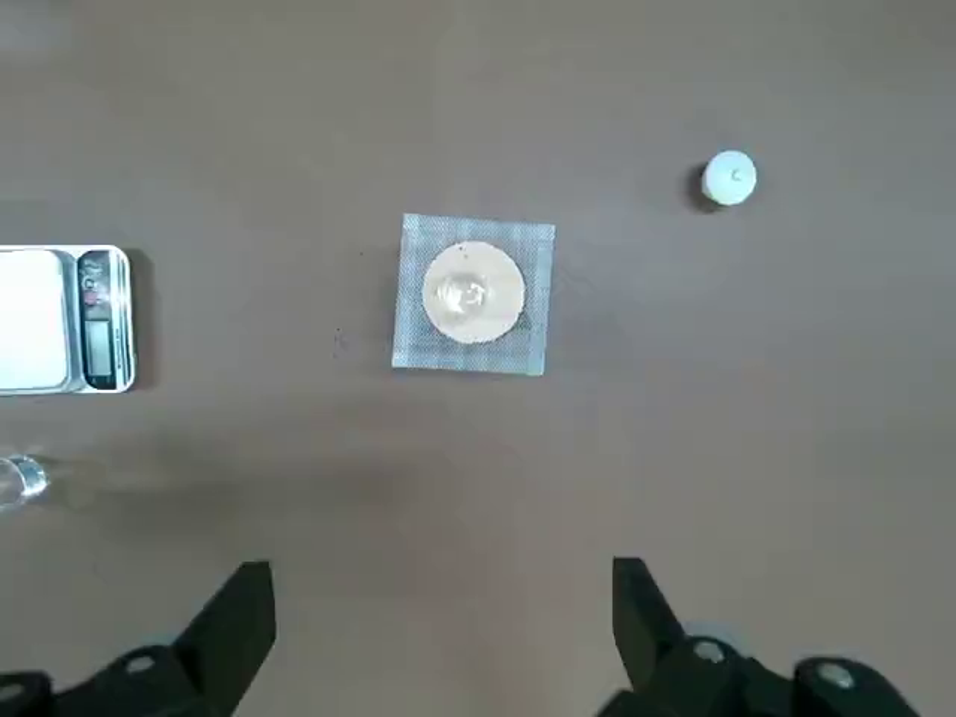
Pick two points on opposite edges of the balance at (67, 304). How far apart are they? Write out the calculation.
Real span ≈ 14.6 cm
Edges: (67, 245), (67, 392)
Span in pixels = 392 − 245 = 147 px
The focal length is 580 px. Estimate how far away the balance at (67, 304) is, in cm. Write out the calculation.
Depth = focal length × real span ÷ span in pixels = 580 × 14.6 ÷ 147 = 57.6 cm
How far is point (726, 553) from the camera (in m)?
0.63
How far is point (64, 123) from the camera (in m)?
0.58
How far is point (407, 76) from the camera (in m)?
0.58
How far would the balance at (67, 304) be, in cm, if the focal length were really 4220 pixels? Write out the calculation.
Depth = focal length × real span ÷ span in pixels = 4220 × 14.6 ÷ 147 = 419.1 cm
